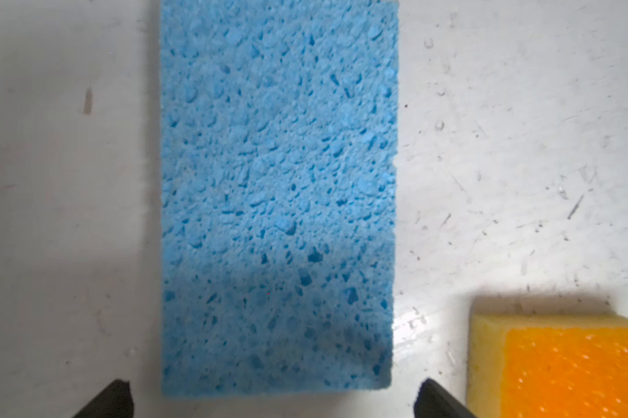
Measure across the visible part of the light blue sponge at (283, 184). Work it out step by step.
Real size ≈ 7.3 cm
Opposite edges: (162, 184), (395, 184)
Apparent size = 395 − 162 = 233 px
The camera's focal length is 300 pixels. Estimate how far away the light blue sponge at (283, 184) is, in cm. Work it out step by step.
Depth = focal length × real size ÷ apparent size = 300 × 7.3 ÷ 233 = 9.4 cm
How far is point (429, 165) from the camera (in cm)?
11.4
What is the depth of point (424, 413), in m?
0.091
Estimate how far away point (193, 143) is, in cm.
9.0
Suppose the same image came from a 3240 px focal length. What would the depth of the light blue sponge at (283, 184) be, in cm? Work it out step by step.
Depth = focal length × real size ÷ apparent size = 3240 × 7.3 ÷ 233 = 101.5 cm
